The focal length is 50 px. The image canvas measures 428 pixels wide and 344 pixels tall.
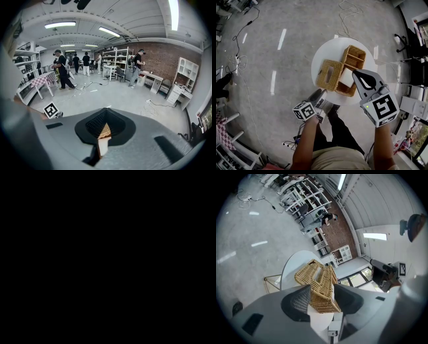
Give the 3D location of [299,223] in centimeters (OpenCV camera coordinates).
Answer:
(-112.7, -178.7, 198.7)

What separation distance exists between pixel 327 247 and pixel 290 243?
2.394 m

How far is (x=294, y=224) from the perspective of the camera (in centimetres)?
153.7

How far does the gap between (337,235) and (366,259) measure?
7.848ft

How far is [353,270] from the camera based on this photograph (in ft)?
8.597

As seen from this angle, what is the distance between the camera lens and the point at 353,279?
99.06 inches

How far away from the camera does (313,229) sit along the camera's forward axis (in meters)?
2.258

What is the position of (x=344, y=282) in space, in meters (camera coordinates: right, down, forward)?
(1.306, 1.341, 2.633)

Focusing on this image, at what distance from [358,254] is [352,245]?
2.675ft

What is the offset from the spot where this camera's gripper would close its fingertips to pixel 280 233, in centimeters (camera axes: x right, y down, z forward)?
(-93.9, -61.3, 71.0)

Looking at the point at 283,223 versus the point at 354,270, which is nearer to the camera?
the point at 283,223

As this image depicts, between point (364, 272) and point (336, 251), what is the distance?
7.220ft

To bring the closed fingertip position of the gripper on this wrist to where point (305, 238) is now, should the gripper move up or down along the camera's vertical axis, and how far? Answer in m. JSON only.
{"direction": "up", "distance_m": 0.961}

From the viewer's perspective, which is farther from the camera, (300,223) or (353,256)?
(353,256)

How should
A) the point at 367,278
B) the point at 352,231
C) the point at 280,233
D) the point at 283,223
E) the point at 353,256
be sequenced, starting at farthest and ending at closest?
the point at 353,256 → the point at 352,231 → the point at 367,278 → the point at 283,223 → the point at 280,233

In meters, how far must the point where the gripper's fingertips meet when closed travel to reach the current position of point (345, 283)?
3.061

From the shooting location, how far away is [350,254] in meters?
3.094

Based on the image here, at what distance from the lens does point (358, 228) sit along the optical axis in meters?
2.398

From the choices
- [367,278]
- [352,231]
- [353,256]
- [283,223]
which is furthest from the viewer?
[353,256]

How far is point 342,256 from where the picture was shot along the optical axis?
3.214 meters

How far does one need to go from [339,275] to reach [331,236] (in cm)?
252.1

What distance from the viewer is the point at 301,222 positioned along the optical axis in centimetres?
224.6

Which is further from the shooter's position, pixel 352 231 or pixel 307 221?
pixel 352 231

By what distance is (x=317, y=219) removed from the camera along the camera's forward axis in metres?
1.686

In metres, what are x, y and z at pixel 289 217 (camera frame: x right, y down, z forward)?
(-1.255, -1.609, 1.369)

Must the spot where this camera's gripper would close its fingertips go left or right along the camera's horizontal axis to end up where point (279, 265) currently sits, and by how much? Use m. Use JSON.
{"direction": "left", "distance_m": 0.696}

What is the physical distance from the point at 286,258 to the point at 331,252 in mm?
2580
